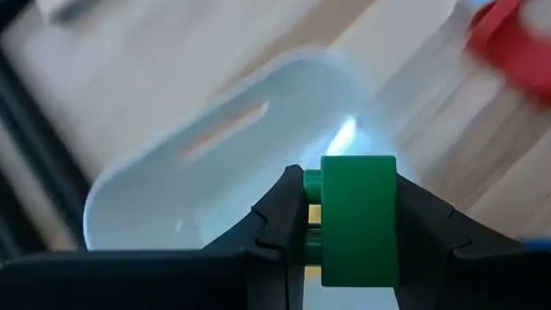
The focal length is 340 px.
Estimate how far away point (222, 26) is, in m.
0.244
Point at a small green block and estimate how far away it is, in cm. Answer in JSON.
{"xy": [358, 218], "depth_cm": 8.5}
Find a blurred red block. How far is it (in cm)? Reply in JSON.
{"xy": [534, 44], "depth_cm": 18.8}
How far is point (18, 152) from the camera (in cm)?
24.6
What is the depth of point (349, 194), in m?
0.086
